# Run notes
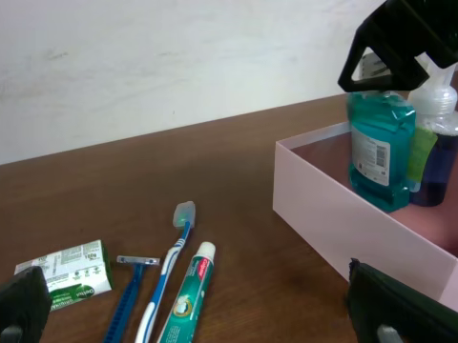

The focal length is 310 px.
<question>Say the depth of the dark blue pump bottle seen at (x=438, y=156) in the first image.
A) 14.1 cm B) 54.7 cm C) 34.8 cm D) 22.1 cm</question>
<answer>C</answer>
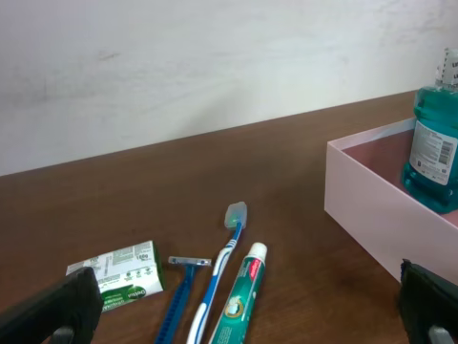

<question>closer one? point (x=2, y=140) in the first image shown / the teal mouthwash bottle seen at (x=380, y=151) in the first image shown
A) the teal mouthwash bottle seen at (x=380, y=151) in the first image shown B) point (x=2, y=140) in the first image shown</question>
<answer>A</answer>
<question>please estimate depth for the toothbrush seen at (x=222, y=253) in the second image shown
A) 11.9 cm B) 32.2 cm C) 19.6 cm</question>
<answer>B</answer>
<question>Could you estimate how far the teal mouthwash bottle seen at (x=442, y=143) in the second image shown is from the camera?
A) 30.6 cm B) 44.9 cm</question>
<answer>A</answer>
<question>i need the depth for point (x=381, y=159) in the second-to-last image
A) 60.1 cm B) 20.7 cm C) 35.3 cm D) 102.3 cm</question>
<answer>C</answer>
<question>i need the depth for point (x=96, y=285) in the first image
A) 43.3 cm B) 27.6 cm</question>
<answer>B</answer>
